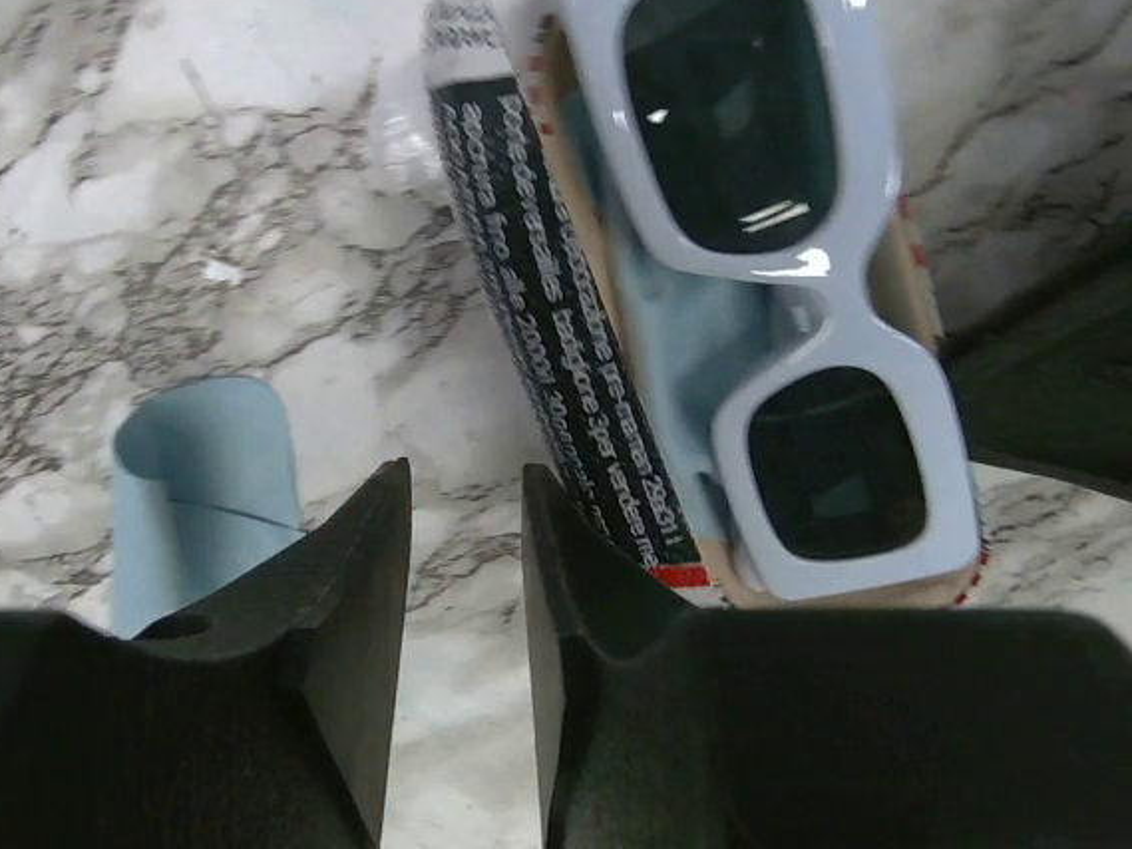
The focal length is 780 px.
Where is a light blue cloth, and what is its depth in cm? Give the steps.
Pixel: (205, 462)
Edge pixels: (114, 508), (299, 508)
Span in the image = 299 - 114 = 185 px
Real span ≈ 4.4 cm
Depth = focal length × real span / span in the image = 780 × 4.4 / 185 = 18.6 cm
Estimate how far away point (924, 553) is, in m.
0.149
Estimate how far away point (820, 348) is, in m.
0.144
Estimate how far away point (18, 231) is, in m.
0.174
